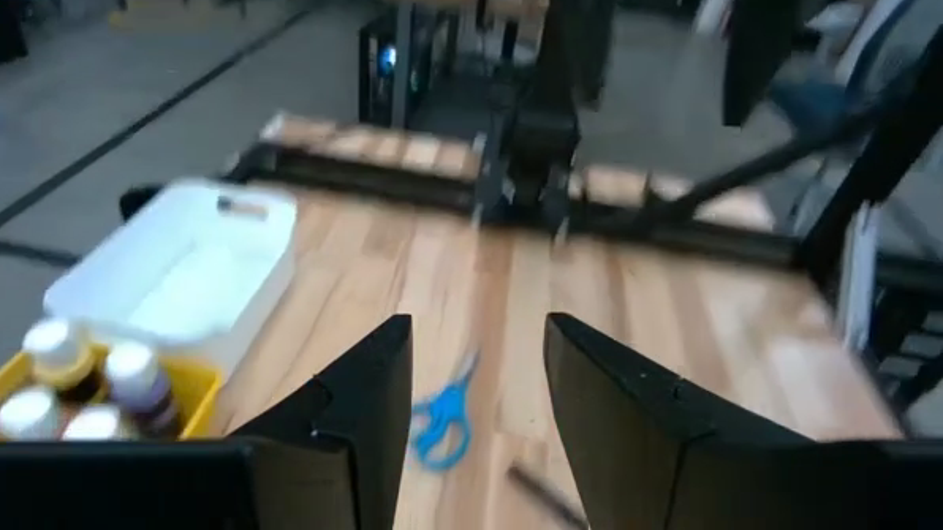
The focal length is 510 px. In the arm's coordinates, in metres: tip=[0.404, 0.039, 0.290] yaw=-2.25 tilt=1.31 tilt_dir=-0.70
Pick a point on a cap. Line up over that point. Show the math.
Cap: pixel (27, 420)
Going straight down, the gripper lands: below the image
Error right in the image ≈ -0.234 m
Error up in the image ≈ 0.102 m
Image right, in the arm's axes = (cos(yaw), sin(yaw)) = (cos(-2.25), sin(-2.25)) = (-0.628, -0.778)
Image up, in the arm's axes = (-sin(yaw), cos(yaw)) = (0.778, -0.628)
Move = error right × image right + error up × image up = -0.234 × (-0.628, -0.778) + 0.102 × (0.778, -0.628) = (0.226, 0.118) m
Goal = tip + move = (0.404, 0.039) + (0.226, 0.118) = (0.630, 0.157) m
Distance to move = √(0.226² + 0.118²) = 0.255 m
Already lined up (within 0.02 m)? 0.255 ≥ 0.02, so no
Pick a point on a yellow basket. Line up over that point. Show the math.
Yellow basket: pixel (195, 380)
Going straight down, the gripper lands: below the image
Error right in the image ≈ -0.178 m
Error up in the image ≈ 0.178 m
Image right, in the arm's axes = (cos(yaw), sin(yaw)) = (cos(-2.25), sin(-2.25)) = (-0.628, -0.778)
Image up, in the arm's axes = (-sin(yaw), cos(yaw)) = (0.778, -0.628)
Move = error right × image right + error up × image up = -0.178 × (-0.628, -0.778) + 0.178 × (0.778, -0.628) = (0.250, 0.027) m
Goal = tip + move = (0.404, 0.039) + (0.250, 0.027) = (0.654, 0.066) m
Distance to move = √(0.250² + 0.027²) = 0.251 m
Already lined up (within 0.02 m)? 0.251 ≥ 0.02, so no
